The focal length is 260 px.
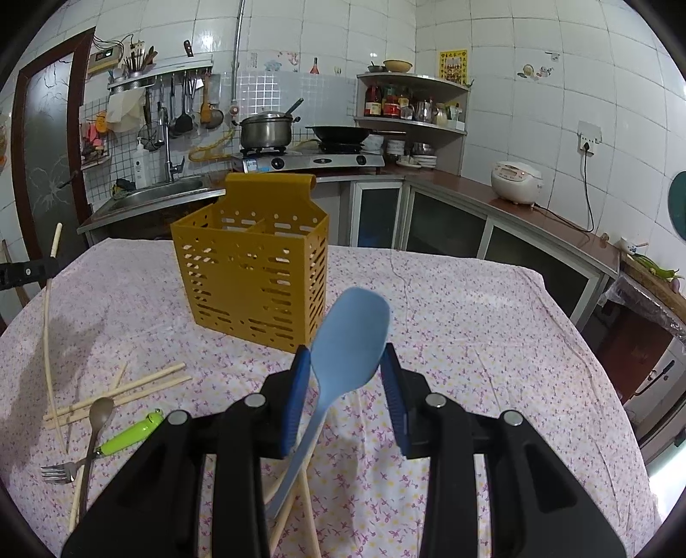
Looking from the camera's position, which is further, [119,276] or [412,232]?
[412,232]

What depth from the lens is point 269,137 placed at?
101.0cm

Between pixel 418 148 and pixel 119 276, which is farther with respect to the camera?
pixel 418 148

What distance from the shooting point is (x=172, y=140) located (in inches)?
39.81

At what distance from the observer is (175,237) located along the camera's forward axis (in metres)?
0.227

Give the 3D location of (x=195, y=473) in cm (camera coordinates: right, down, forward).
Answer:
(-4.3, 5.5, 5.2)

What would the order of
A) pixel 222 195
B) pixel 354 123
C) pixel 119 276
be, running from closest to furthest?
pixel 119 276 → pixel 222 195 → pixel 354 123

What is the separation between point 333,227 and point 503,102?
131.0 cm

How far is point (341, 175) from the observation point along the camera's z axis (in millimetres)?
1096

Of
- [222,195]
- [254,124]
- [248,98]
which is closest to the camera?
[222,195]

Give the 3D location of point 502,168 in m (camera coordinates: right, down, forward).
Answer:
(0.746, -0.533, 0.996)

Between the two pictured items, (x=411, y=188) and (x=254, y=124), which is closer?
(x=254, y=124)

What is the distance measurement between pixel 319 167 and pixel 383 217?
42.9 cm

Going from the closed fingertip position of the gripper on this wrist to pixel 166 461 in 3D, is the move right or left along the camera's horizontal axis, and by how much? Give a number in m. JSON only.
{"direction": "left", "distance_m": 0.049}

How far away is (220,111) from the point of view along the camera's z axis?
1086 mm

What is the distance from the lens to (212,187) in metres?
0.886

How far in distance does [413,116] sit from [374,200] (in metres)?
0.722

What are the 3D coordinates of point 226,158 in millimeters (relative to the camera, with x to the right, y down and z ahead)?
(-661, -696, 1264)

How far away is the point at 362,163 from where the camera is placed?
1.191m

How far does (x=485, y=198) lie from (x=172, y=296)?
120.3cm

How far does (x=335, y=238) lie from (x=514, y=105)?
134.9 centimetres

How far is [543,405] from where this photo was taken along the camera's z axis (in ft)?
0.660

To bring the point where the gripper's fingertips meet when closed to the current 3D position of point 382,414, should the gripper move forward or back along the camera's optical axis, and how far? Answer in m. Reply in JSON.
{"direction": "forward", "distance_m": 0.081}

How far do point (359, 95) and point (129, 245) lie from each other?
5.464 ft

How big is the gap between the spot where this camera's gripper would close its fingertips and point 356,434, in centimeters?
11.0

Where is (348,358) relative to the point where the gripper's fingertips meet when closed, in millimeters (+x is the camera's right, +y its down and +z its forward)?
(1, 1, -3)

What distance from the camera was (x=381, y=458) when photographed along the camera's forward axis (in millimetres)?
174
